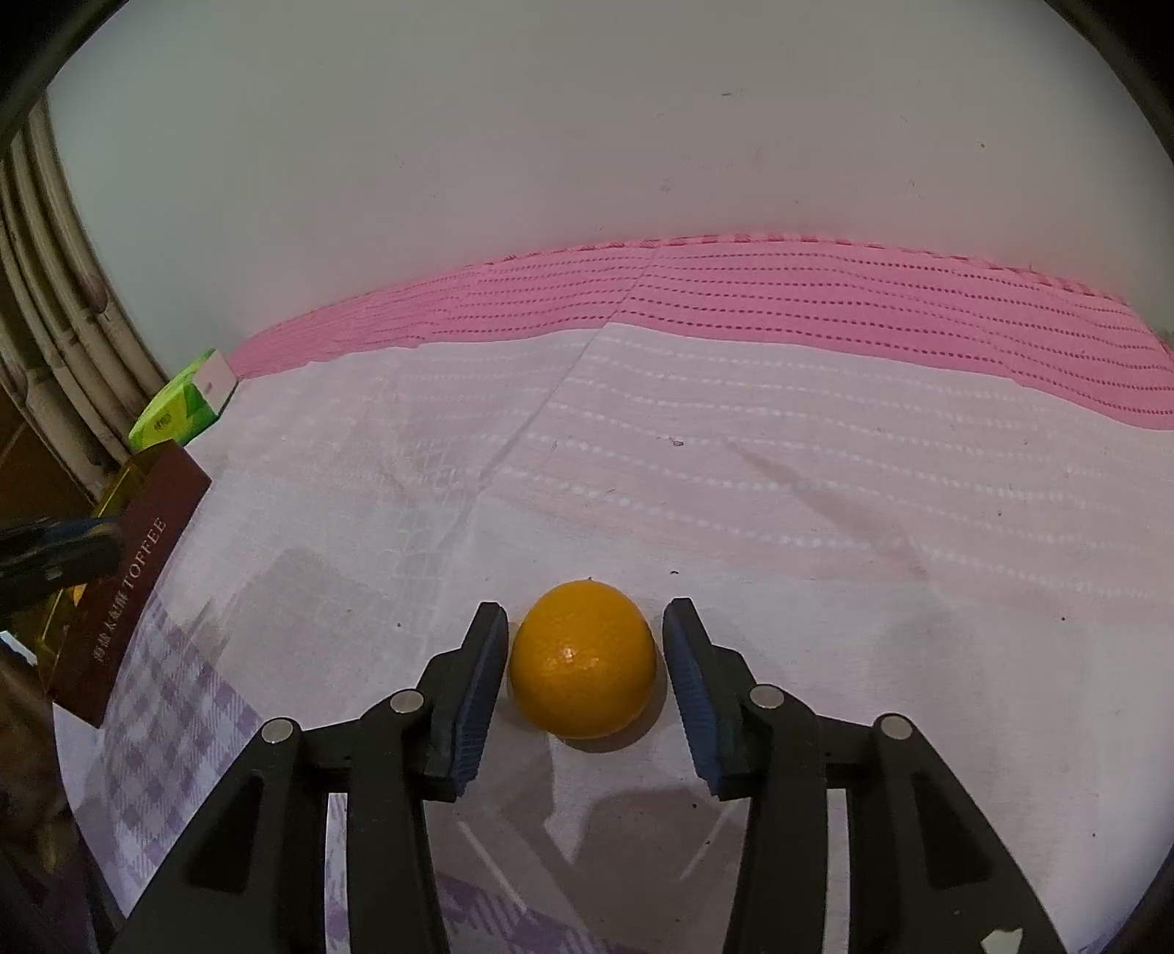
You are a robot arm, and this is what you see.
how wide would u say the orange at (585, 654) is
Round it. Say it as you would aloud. three centimetres
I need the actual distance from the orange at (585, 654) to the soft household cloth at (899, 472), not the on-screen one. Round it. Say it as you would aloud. thirteen centimetres
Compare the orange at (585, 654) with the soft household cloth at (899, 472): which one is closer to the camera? the orange
